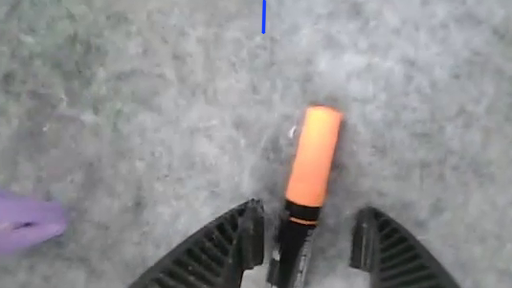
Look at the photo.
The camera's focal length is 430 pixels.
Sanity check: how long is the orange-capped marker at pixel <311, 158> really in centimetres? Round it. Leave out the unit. 3
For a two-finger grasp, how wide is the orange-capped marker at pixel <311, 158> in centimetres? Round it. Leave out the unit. 1
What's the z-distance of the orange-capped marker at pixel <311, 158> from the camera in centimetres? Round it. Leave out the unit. 11
